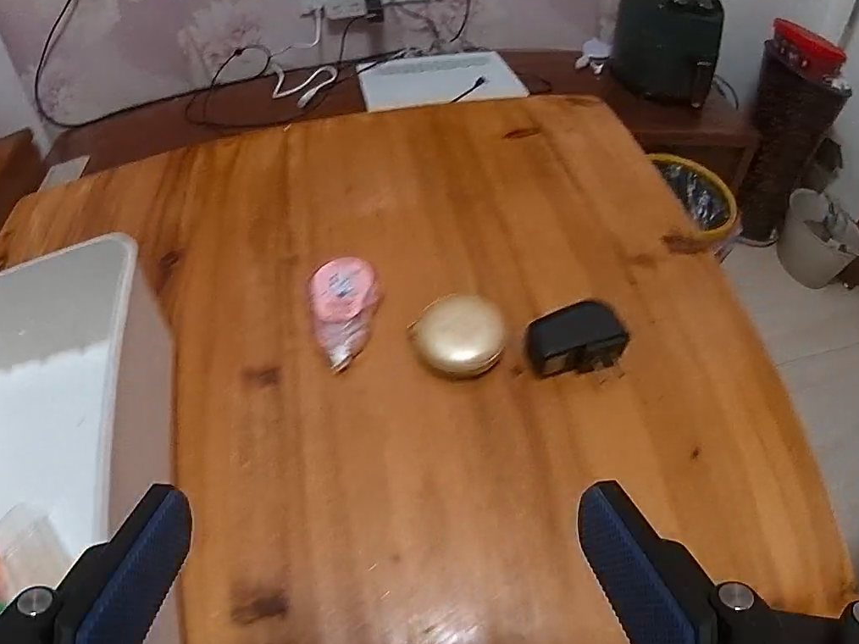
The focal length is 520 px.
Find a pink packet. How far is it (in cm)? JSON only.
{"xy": [343, 305], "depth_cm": 32.6}
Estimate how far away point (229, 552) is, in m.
0.258
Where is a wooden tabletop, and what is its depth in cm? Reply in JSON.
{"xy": [419, 507], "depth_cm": 26.7}
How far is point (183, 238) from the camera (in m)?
0.405
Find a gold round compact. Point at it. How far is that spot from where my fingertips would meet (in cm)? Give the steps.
Where the fingertips would meet: pixel (390, 488), depth: about 12.9 cm
Gold round compact: pixel (459, 333), depth: about 30.8 cm
Forward = object depth - fingertip depth = 30.8 - 12.9 = 17.9 cm
Right of the fingertips: about 4.2 cm
Down from the fingertips: about -4.3 cm
Distance = sqrt(forward^2 + right^2 + down^2) = sqrt(17.9^2 + 4.2^2 + (-4.3)^2) = 18.9 cm
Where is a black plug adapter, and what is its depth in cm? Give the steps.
Position in the image: (576, 338)
Edge pixels: (564, 307), (586, 373)
Span in pixels = sqrt((586 - 564)^2 + (373 - 307)^2) = 70 px
Physical span: about 4.1 cm
Distance from the camera = focal length * physical span / span in pixels = 520 * 4.1 / 70 = 30.5 cm
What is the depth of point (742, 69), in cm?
107.1
